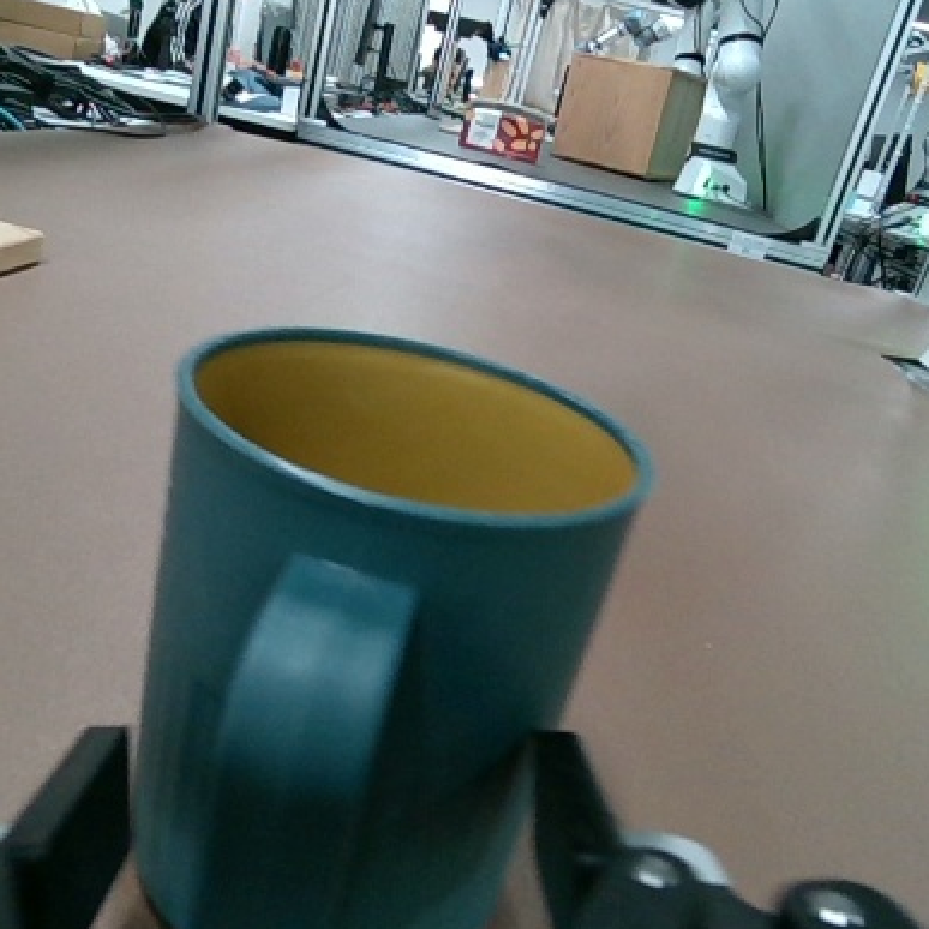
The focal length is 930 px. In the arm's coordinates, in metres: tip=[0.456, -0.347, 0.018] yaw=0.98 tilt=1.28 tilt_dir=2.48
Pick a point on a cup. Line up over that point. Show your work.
Cup: pixel (406, 618)
Where the gripper would land: (302, 889)
Gap right in the picture: about 0.002 m
Gap up in the picture: about -0.030 m (as if seen from straight overhead; perspective puts the point's pixel above the landing spot)
Picture right, in the arm's axes = (cos(yaw), sin(yaw)) = (cos(0.98), sin(0.98)) = (0.557, 0.830)
Picture up, in the arm's axes = (-sin(yaw), cos(yaw)) = (-0.830, 0.557)
Move = gap right * picture right + gap up * picture up = 0.002 * (0.557, 0.830) + (-0.030) * (-0.830, 0.557) = (0.026, -0.015) m
Target = tip + move = (0.456, -0.347) + (0.026, -0.015) = (0.482, -0.362) m
Distance to move = sqrt(0.026^2 + (-0.015)^2) = 0.030 m
Lined up already (within 0.02 m)? 0.030 >= 0.02, so no
